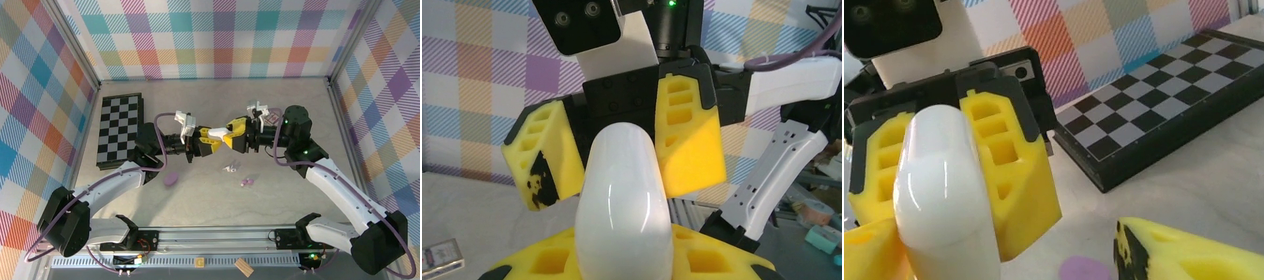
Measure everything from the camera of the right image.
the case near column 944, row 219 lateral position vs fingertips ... left by 0.6 in
